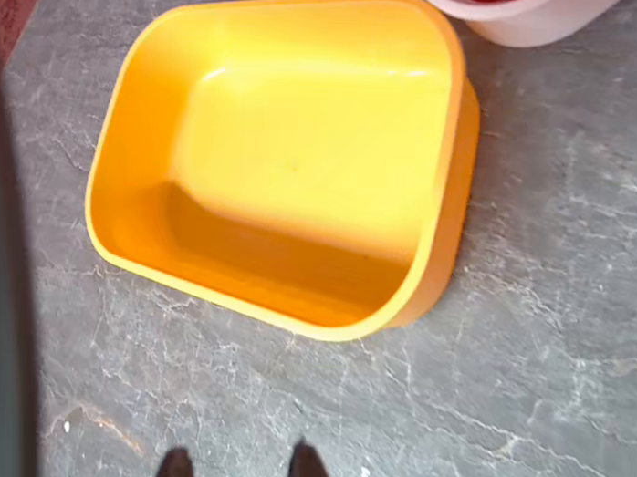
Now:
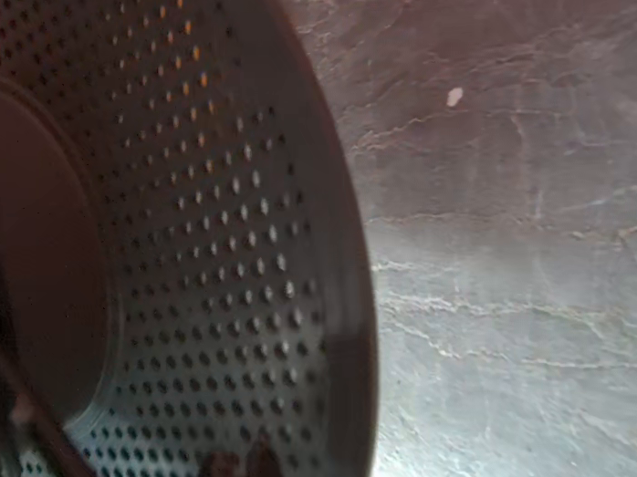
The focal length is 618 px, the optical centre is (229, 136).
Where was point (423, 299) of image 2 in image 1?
out of view
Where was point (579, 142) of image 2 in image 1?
out of view
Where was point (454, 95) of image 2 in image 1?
out of view
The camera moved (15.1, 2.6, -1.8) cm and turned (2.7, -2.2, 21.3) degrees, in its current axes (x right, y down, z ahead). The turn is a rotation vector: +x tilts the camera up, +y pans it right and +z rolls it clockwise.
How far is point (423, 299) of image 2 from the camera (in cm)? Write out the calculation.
Match in image 1: out of view, so can't triangulate
Estimated depth ≈ 24.1 cm
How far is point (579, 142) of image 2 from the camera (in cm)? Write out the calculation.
Match in image 1: out of view, so can't triangulate
Estimated depth ≈ 20.6 cm
